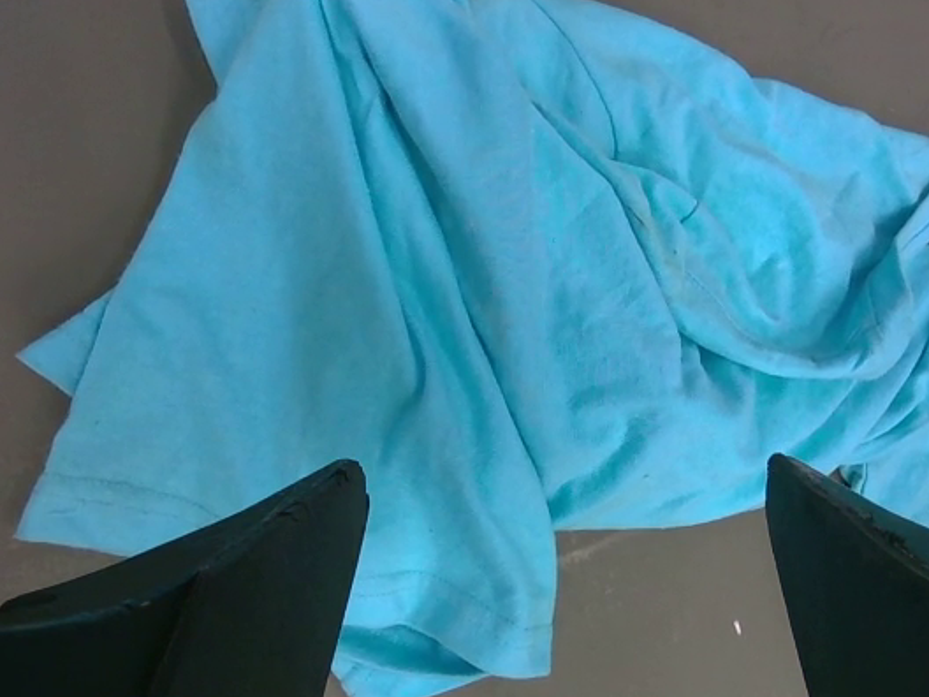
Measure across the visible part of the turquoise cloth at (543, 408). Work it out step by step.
Real size ≈ 23.8 cm
Opposite edges: (495, 672), (616, 11)
Size in the image = √((616 − 495)² + (672 − 11)²) = 672 px
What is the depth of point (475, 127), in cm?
19.7
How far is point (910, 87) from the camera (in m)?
0.34
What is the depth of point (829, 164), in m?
0.31
